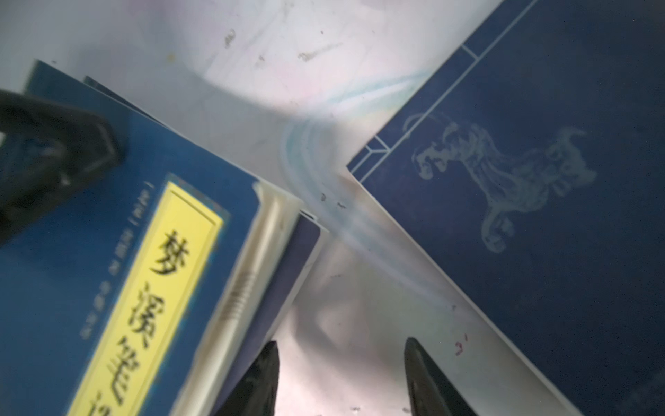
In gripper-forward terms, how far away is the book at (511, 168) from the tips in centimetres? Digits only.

3.1

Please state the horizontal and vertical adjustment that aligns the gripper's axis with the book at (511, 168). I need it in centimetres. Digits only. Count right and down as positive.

+7.3, -6.0

